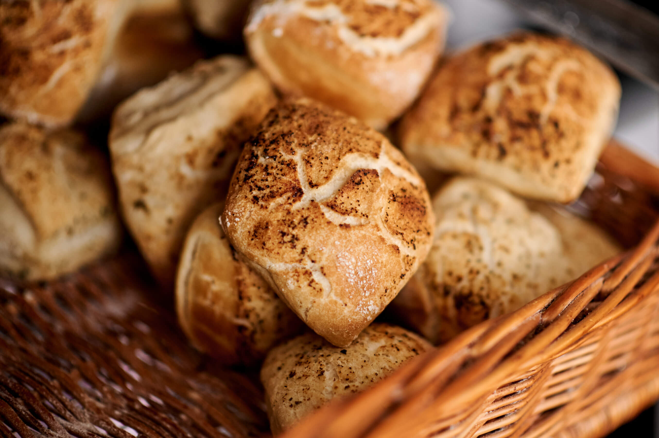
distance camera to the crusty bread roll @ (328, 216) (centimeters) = 22.4
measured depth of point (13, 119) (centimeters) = 30.2
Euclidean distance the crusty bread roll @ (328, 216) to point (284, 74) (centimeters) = 10.7
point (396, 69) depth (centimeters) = 28.6
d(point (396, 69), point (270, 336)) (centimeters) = 13.6
